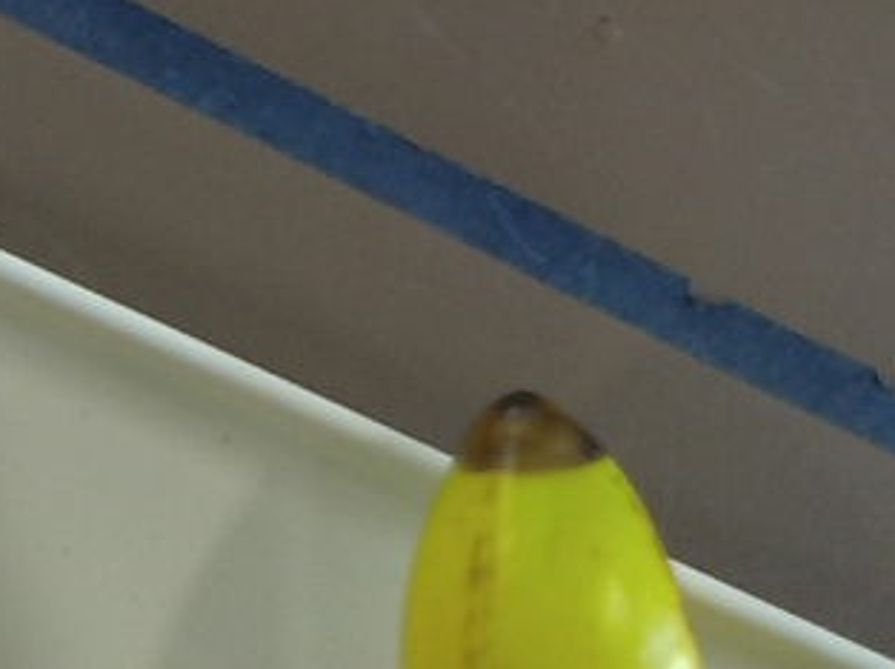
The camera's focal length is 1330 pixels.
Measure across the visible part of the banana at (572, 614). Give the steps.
Actual span ≈ 2.8 cm
Endpoints: (404, 614), (681, 614)
Span in pixels = 681 - 404 = 277 px
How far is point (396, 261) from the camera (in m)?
0.187
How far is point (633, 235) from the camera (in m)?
0.192
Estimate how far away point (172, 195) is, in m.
0.184
